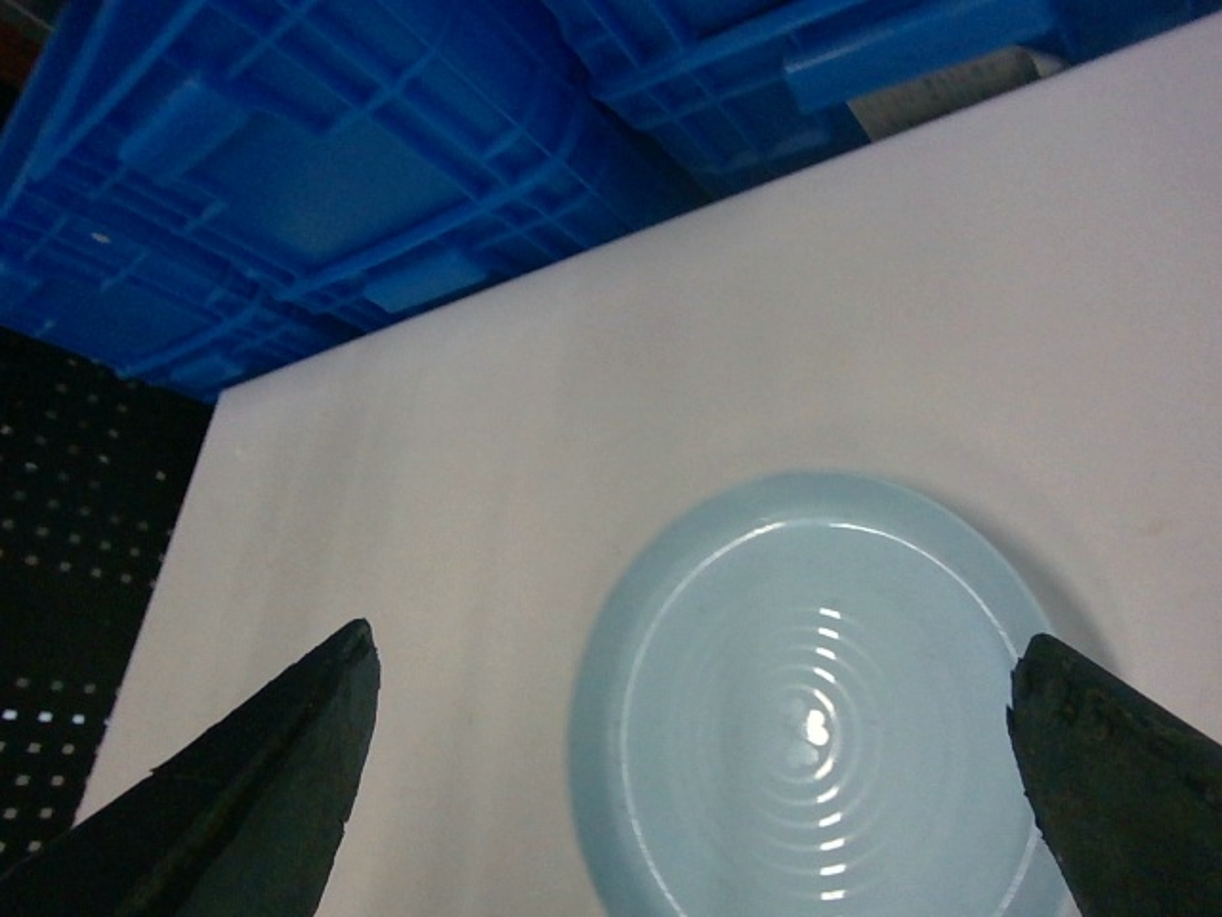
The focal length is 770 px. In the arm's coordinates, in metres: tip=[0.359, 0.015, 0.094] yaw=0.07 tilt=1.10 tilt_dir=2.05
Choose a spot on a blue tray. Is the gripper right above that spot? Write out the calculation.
Blue tray: at (820, 707)
Where the gripper would land: (1010, 754)
Error right in the picture: about -0.057 m
Error up in the picture: about 0.017 m
Picture right, in the arm's axes = (cos(yaw), sin(yaw)) = (cos(0.07), sin(0.07)) = (0.998, 0.070)
Picture up, in the arm's axes = (-sin(yaw), cos(yaw)) = (-0.070, 0.998)
Move = error right * picture right + error up * picture up = -0.057 * (0.998, 0.070) + 0.017 * (-0.070, 0.998) = (-0.058, 0.013) m
New position = tip + move = (0.359, 0.015) + (-0.058, 0.013) = (0.301, 0.028) m
Distance to move = sqrt((-0.058)^2 + 0.013^2) = 0.059 m
Lined up (within 0.02 m)? 0.059 >= 0.02, so no
